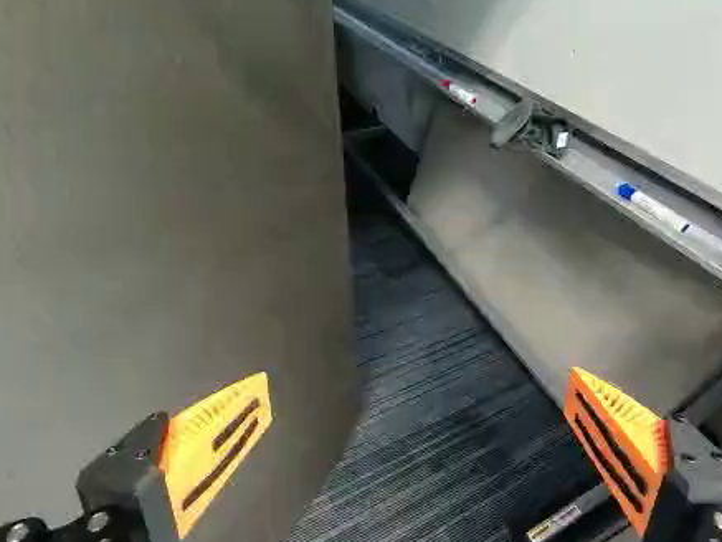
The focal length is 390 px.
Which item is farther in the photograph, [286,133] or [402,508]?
[402,508]

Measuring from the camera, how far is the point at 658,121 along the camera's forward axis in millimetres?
544

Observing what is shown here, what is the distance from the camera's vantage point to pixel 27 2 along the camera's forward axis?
0.763ft

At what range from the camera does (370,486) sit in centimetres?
91.8

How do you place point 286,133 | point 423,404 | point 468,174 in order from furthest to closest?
point 468,174
point 423,404
point 286,133

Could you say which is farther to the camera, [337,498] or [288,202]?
[337,498]

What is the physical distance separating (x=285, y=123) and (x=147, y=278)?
20.2 centimetres

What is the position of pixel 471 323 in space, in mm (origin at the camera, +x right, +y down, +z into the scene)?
(366, 172, 1257)

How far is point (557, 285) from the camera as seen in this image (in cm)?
99.1

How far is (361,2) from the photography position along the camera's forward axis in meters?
1.331

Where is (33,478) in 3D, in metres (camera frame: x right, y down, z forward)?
(-0.249, 0.159, 0.321)

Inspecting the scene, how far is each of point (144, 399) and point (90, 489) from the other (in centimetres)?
31.3

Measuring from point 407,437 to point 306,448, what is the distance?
33.5cm

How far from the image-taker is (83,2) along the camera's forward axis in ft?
0.834

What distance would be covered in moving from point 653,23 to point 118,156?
0.673 m

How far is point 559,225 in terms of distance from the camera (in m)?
0.950

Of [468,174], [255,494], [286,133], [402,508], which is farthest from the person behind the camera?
[468,174]

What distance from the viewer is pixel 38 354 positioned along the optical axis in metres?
0.299

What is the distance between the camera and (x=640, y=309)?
2.595ft

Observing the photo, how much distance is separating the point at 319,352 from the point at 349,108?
2.000 m

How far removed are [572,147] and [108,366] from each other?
0.754m

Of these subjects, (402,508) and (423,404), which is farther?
(423,404)

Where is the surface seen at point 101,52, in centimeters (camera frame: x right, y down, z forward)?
(-16.0, -13.6, 27.1)
